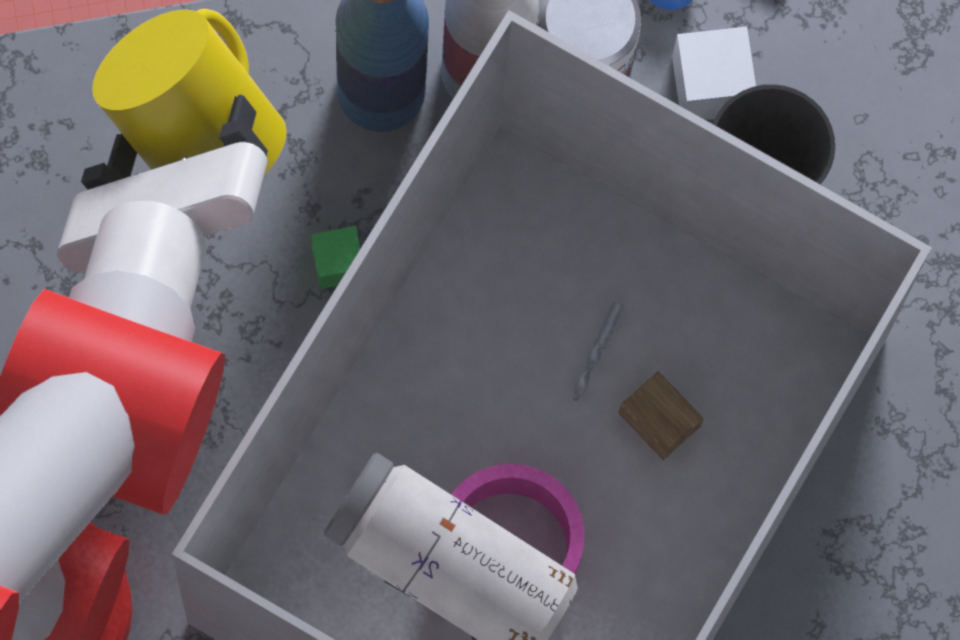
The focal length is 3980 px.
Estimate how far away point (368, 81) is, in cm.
257.7
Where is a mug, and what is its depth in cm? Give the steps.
Position in the image: (181, 88)
Opposite edges: (127, 139), (248, 75)
Size in the image = √((248 - 127)² + (139 - 75)²) = 137 px
True size ≈ 8.6 cm
Distance = focal length · true size / size in the image = 3980 · 8.6 / 137 = 249.8 cm
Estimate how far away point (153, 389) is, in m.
2.303
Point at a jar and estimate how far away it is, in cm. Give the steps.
Position in the image: (449, 556)
Opposite edges: (348, 493), (555, 625)
Size in the image = √((555 - 348)² + (625 - 493)²) = 246 px
True size ≈ 15.0 cm
Distance = focal length · true size / size in the image = 3980 · 15.0 / 246 = 242.7 cm
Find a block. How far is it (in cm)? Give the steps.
Position in the image: (660, 415)
Opposite edges: (637, 390), (684, 440)
Size in the image = √((684 - 637)² + (440 - 390)²) = 69 px
True size ≈ 4.5 cm
Distance = focal length · true size / size in the image = 3980 · 4.5 / 69 = 259.6 cm
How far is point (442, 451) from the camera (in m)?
2.616
